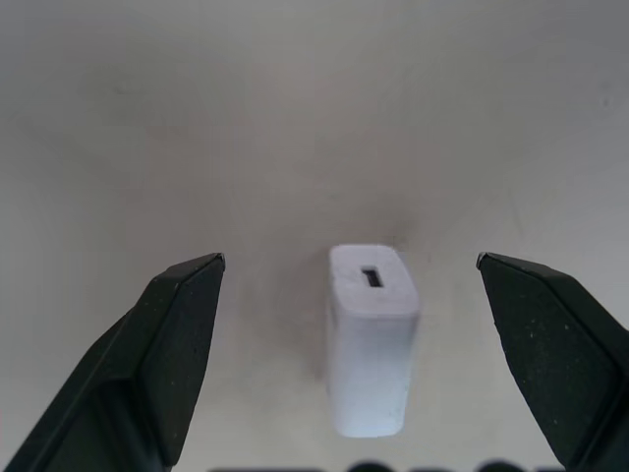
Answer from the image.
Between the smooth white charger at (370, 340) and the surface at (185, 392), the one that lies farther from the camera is the smooth white charger at (370, 340).
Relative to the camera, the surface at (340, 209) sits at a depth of 4.7 in.
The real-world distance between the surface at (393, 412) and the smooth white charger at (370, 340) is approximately 1.1 in.
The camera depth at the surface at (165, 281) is 2.9 in.
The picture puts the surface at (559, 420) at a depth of 2.8 in.
